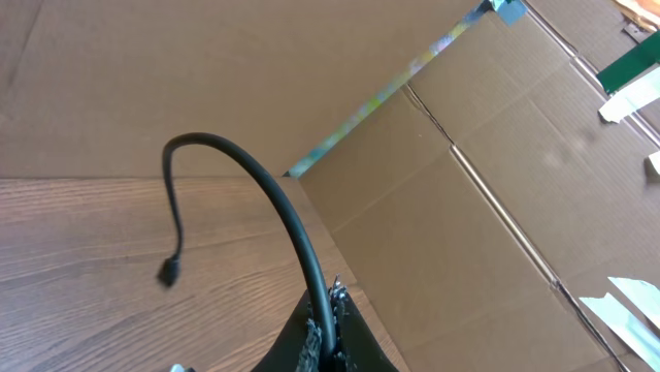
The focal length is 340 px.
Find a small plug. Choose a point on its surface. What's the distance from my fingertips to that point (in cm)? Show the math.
Where the fingertips would meet: at (327, 305), depth ≈ 9.5 cm
Small plug: at (168, 274), depth ≈ 58.2 cm
Ahead = object depth - fingertip depth = 58.2 - 9.5 = 48.7 cm
Right of the fingertips ≈ -28.2 cm
Down from the fingertips ≈ 11.9 cm
Distance = sqrt(ahead^2 + right^2 + down^2) = sqrt(48.7^2 + (-28.2)^2 + 11.9^2) = 57.5 cm
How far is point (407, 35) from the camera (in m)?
0.740
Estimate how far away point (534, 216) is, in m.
0.763
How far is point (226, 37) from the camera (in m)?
0.495
